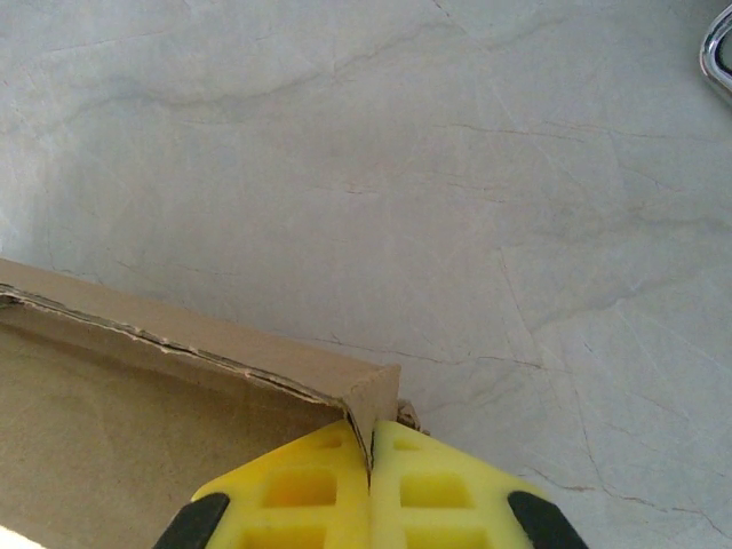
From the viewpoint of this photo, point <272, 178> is 25.6 centimetres away.
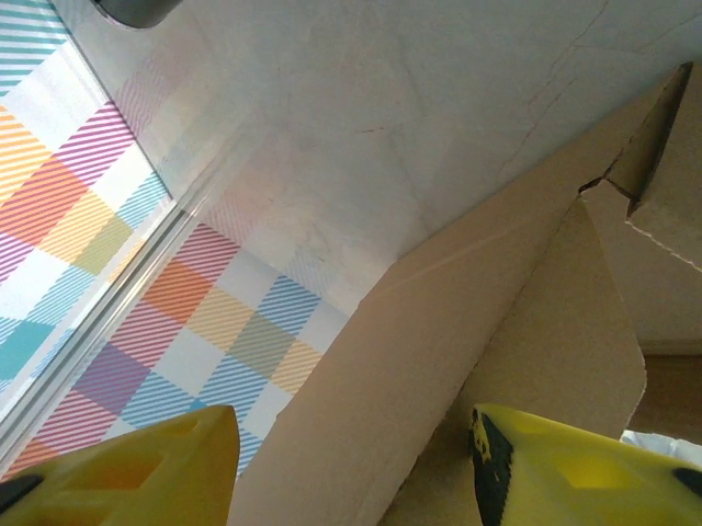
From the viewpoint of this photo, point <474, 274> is 16.2 centimetres away.
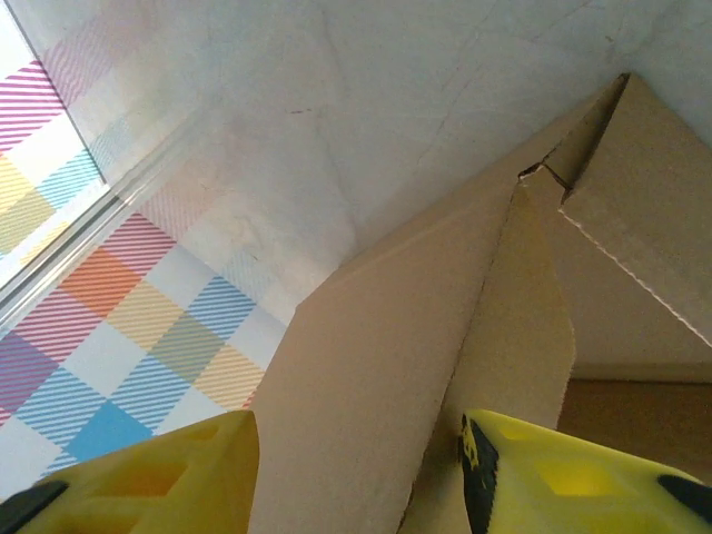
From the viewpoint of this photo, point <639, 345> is 21.9 centimetres away.
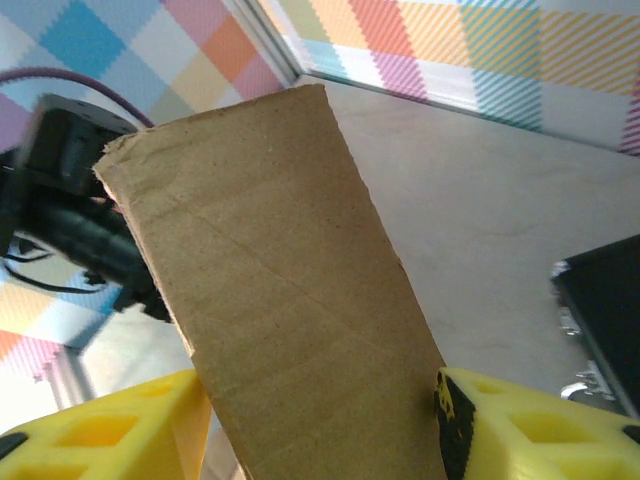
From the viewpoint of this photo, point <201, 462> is 8.8 centimetres away.
